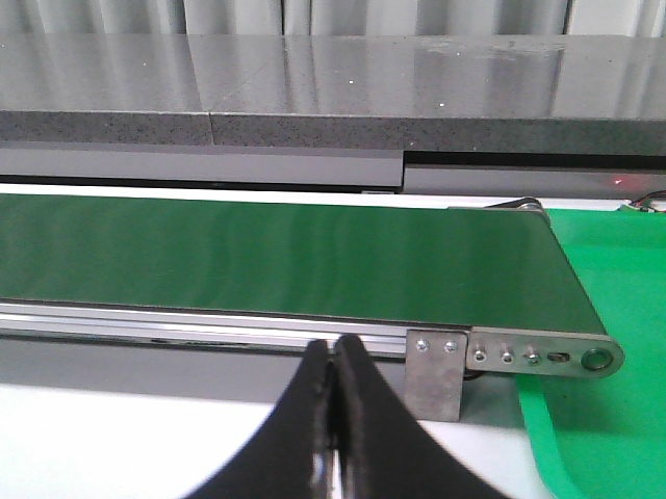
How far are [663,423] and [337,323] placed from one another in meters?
0.206

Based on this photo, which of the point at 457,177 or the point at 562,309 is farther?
the point at 457,177

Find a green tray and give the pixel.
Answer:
(614, 301)

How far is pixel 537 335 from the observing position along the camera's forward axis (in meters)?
0.279

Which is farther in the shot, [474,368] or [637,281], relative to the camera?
[637,281]

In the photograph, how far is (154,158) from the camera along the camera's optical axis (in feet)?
2.052

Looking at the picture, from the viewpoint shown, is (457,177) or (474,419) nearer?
(474,419)

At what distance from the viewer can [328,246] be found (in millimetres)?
368

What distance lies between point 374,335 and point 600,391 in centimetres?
15.9

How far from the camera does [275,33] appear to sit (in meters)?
1.110

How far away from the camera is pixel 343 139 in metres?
0.575

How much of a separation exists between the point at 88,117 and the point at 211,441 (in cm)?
43.8

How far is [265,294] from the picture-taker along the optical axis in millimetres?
317

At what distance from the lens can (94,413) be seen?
328 millimetres

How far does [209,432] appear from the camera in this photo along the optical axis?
0.314 meters

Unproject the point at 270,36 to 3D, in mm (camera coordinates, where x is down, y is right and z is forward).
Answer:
(-405, -120, 1039)

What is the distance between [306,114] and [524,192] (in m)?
0.270

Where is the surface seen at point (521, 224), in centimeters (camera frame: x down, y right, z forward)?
(-1.0, 14.7, 39.3)
